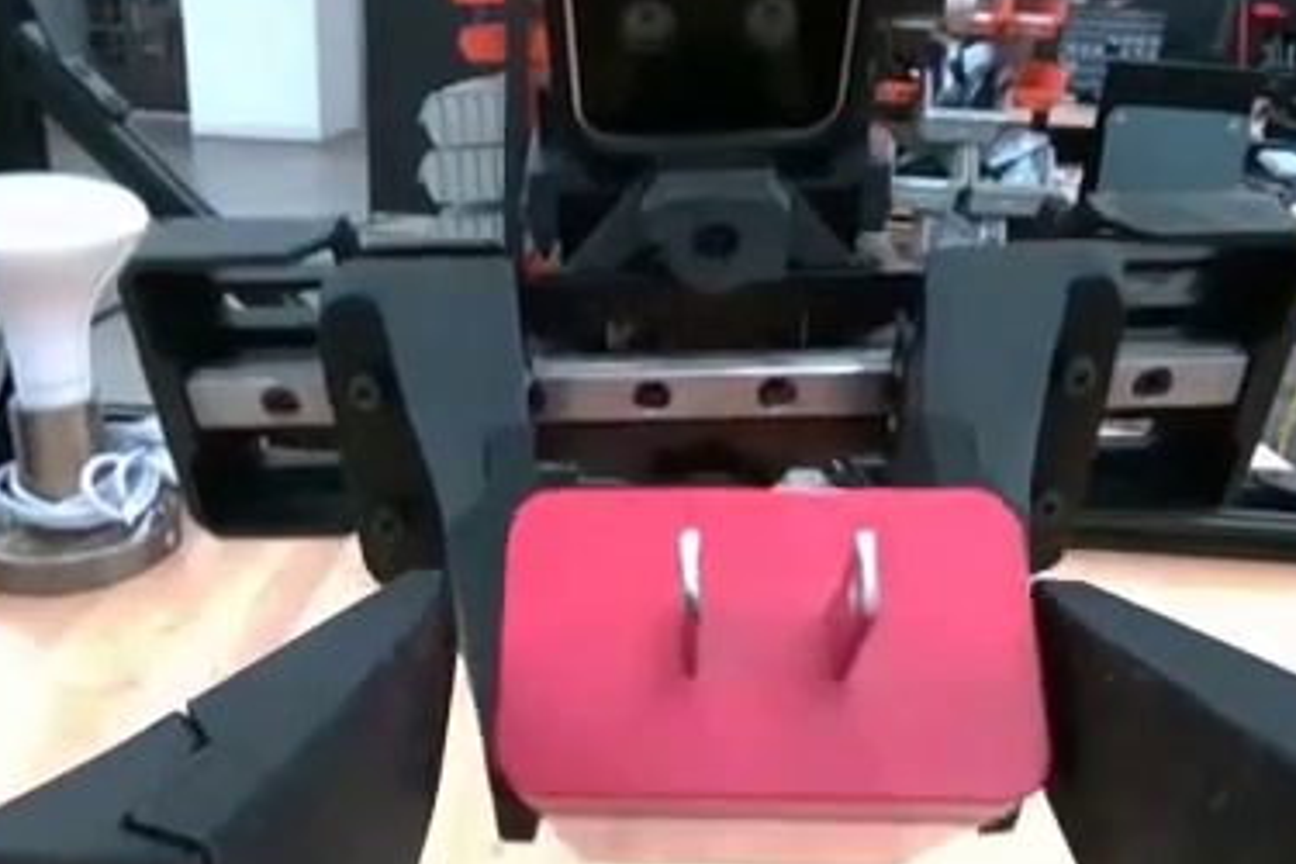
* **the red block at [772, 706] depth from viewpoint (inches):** 3.7
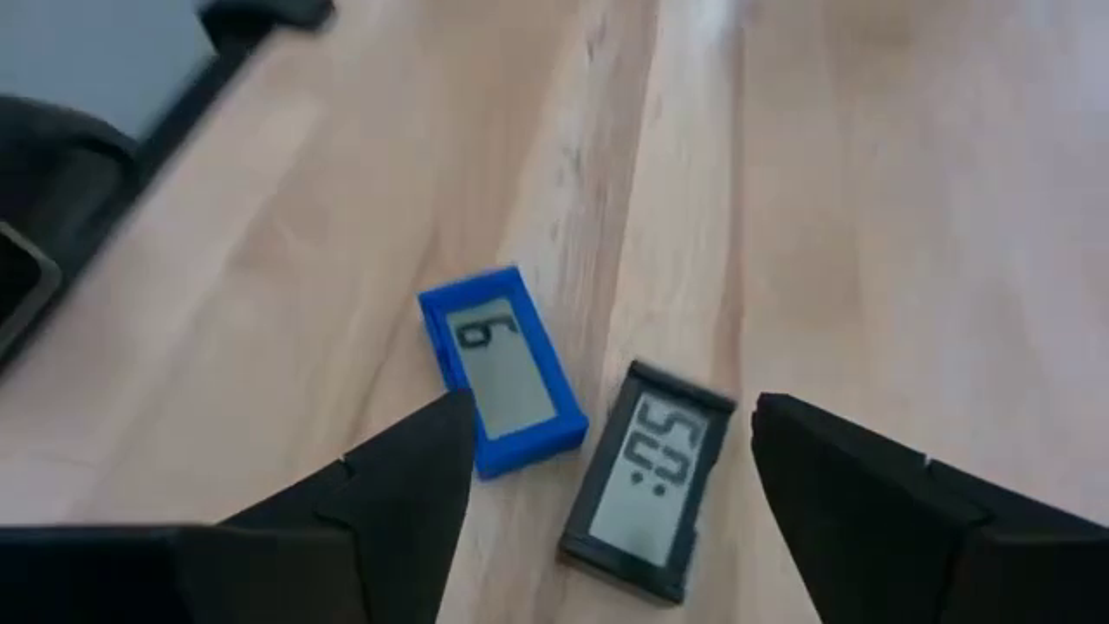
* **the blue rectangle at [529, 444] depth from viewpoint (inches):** 6.2
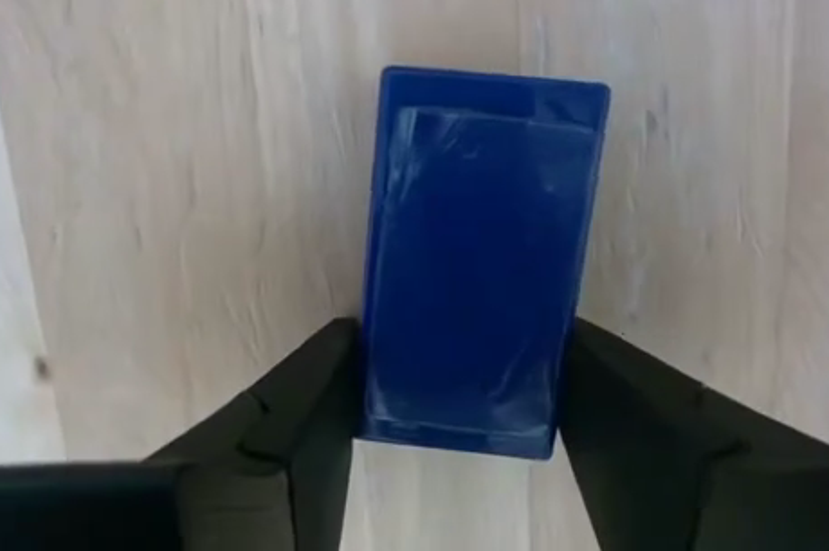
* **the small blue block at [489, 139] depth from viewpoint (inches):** 3.3
